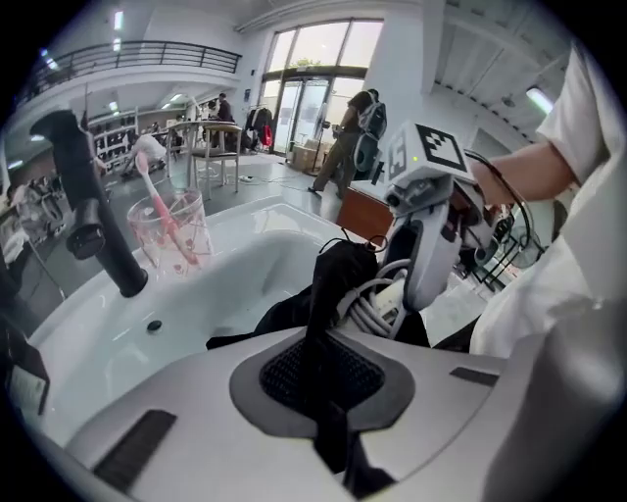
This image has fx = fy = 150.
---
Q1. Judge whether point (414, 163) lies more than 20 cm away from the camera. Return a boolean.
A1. false

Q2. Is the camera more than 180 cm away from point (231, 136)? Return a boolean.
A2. true

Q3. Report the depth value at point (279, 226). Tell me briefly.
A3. Estimated at 28.1 cm.

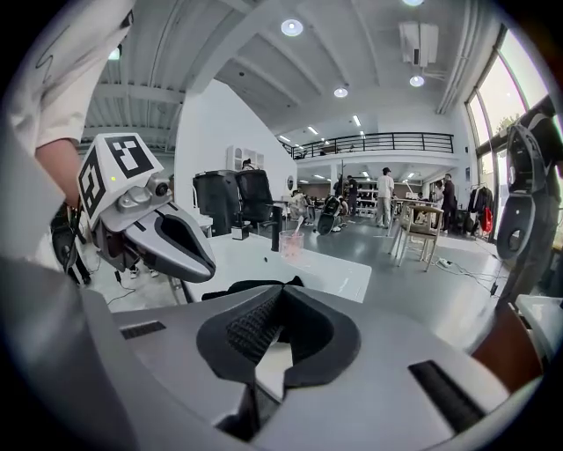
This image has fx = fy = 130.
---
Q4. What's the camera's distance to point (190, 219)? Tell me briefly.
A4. About 16.8 cm from the camera.

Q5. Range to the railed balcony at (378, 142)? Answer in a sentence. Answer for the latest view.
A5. It's 389.5 cm away.

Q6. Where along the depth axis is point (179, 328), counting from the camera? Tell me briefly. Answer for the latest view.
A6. About 3.8 cm.

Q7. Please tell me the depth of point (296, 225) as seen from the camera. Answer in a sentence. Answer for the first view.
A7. It's roughly 29.7 cm from the lens.

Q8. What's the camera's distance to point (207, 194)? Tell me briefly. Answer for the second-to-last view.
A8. Depth: 126.0 cm.

